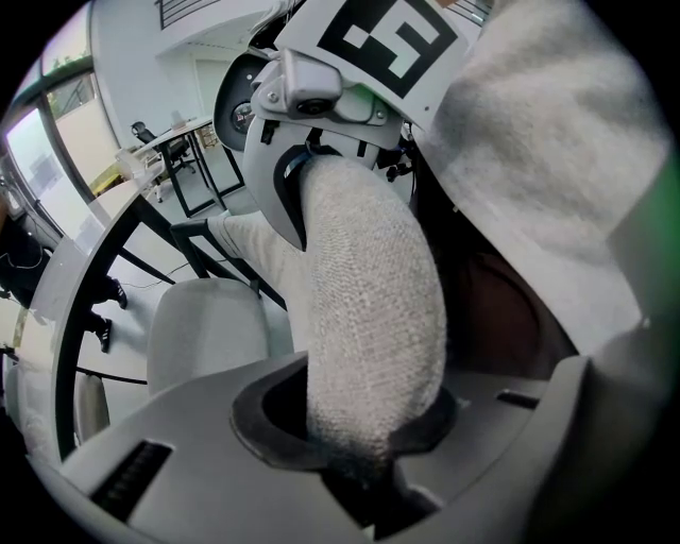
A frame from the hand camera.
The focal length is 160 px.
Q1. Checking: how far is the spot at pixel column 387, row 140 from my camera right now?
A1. Roughly 11.7 cm from the viewpoint.

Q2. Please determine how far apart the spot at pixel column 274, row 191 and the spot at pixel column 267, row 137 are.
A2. I get 4.5 cm.

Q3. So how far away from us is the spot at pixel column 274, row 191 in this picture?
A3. Looks like 12.3 cm.

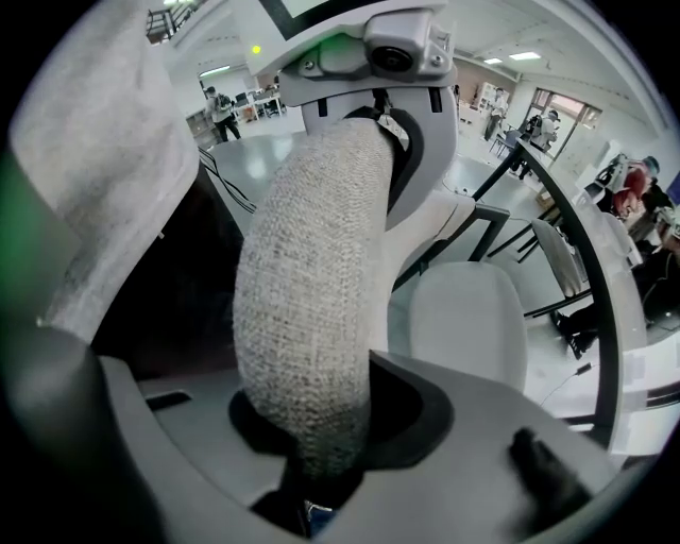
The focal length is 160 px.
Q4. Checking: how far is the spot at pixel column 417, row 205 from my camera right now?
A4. Roughly 11.7 cm from the viewpoint.

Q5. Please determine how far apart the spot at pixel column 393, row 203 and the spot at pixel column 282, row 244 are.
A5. I get 9.5 cm.

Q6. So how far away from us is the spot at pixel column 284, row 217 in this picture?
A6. Looks like 6.7 cm.

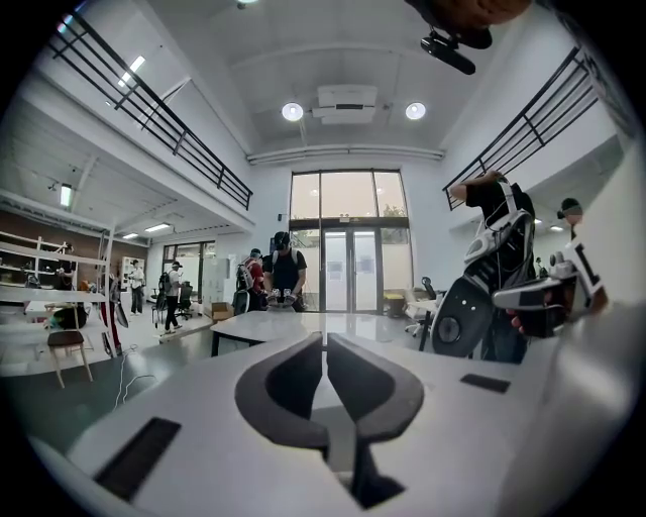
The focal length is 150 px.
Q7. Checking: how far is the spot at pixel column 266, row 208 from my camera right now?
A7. Roughly 432.6 cm from the viewpoint.

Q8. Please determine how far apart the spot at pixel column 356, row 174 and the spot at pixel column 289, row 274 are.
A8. I get 440.5 cm.

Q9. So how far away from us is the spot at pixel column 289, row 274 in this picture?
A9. Looks like 180.9 cm.

